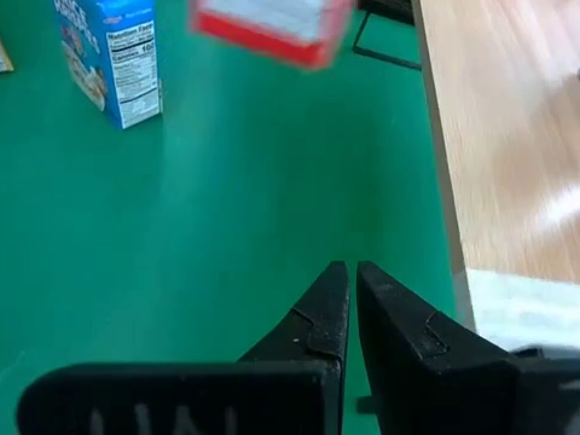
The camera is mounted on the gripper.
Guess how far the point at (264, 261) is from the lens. The point at (264, 261) sits about 32.1 cm away.
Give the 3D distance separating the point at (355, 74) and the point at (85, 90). Close to 28.3 cm.
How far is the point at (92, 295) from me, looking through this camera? Approximately 28.2 cm.
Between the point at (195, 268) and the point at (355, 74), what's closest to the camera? The point at (195, 268) is nearer the lens.
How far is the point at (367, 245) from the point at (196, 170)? Around 16.5 cm.
